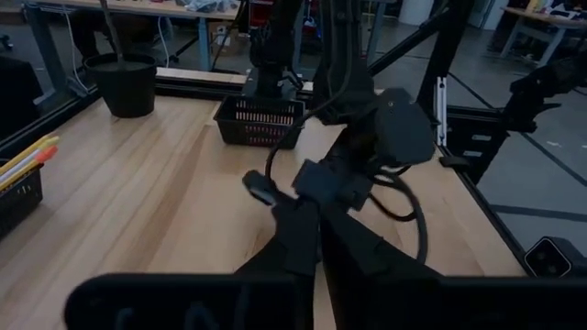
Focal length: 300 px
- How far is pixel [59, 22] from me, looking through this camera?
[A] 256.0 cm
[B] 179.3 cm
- A
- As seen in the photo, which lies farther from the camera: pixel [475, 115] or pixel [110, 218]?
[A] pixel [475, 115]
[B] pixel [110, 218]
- A
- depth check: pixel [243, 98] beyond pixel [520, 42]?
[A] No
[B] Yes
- A
